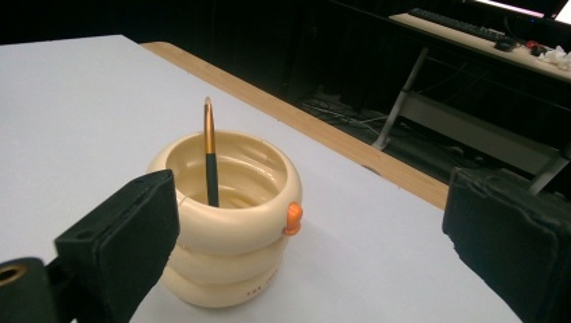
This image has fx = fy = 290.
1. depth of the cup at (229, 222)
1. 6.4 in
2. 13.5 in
1.
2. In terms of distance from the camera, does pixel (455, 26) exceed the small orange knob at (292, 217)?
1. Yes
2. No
1.
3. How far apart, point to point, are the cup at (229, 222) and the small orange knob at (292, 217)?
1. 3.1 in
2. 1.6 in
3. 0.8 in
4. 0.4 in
2.
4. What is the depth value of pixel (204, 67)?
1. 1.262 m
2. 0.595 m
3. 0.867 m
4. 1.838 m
2.
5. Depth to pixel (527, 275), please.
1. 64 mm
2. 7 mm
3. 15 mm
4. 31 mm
1.
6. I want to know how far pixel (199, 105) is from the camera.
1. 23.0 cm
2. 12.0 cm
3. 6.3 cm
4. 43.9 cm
4.
